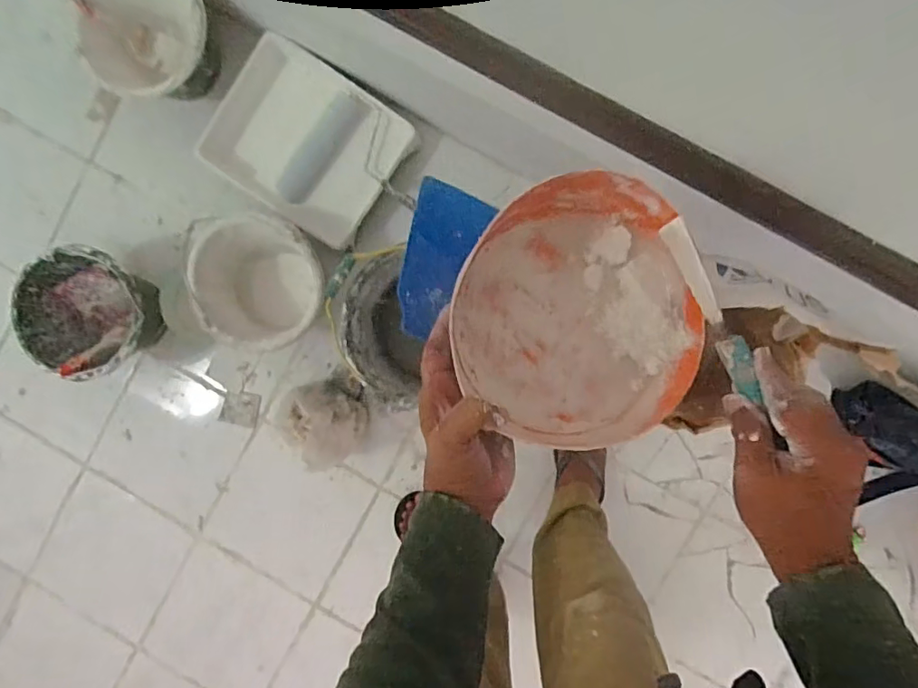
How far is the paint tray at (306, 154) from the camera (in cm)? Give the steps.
Opposite edges: (229, 87), (381, 192)
Physical size ≈ 35.1 cm
Apparent size = √((381 − 229)² + (192 − 87)²) = 185 px
Focal length ≈ 530 px
Depth = focal length × physical size ÷ apparent size = 530 × 35.1 ÷ 185 = 100.6 cm
